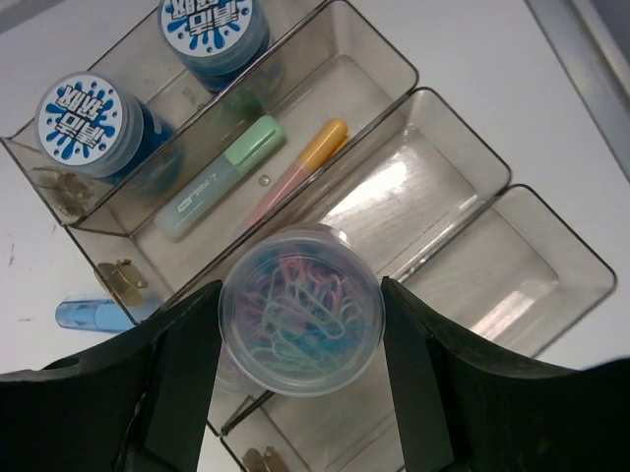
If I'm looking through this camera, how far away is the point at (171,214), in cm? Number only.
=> 28.4
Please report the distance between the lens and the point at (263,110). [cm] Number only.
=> 29.2
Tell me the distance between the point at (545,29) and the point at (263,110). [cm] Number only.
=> 22.2
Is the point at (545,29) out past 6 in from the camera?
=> yes
